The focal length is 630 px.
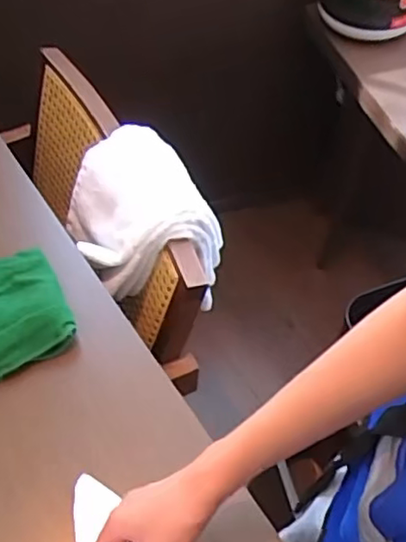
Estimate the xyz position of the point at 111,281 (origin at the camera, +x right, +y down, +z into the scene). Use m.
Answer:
(-0.110, 0.013, 0.742)

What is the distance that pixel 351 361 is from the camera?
1.277ft

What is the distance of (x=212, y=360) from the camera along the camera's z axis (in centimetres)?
155.8

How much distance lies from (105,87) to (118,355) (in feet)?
3.517

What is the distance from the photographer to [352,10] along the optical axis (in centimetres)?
122.9

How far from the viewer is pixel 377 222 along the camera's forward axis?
5.858 ft

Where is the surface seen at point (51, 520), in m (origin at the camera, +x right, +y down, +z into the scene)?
(-0.139, 0.228, 0.550)

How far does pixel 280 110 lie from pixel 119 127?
0.948 meters

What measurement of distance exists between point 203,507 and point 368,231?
145.7 centimetres

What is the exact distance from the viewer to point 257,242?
1721mm

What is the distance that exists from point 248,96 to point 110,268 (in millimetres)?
1030

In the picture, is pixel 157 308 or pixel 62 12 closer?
pixel 157 308

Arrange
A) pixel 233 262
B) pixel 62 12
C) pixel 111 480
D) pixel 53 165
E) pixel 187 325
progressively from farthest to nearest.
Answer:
pixel 233 262 > pixel 62 12 > pixel 53 165 > pixel 187 325 > pixel 111 480

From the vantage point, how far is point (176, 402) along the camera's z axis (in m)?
0.627

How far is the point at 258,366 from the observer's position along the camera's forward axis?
1.576 meters

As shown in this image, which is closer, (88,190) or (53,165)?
(88,190)

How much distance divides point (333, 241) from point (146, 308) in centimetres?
108.2

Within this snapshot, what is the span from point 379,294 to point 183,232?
73.6 centimetres

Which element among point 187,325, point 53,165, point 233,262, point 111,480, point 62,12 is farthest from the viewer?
point 233,262

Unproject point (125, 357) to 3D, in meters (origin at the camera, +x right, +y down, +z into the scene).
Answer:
(-0.082, 0.091, 0.651)

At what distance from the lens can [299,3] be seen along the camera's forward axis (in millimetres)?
1468

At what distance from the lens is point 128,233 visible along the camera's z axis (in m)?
0.702

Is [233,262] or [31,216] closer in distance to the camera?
[31,216]
